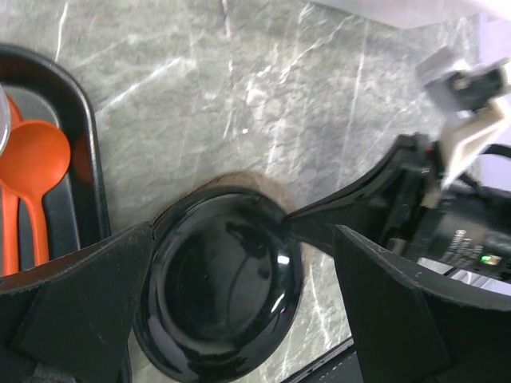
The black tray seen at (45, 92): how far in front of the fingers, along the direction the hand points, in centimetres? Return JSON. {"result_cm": 8.0}
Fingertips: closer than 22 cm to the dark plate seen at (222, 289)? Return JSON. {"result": true}
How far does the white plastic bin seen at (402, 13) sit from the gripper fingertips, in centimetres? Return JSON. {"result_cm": 35.4}
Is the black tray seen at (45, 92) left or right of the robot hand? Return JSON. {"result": "left"}
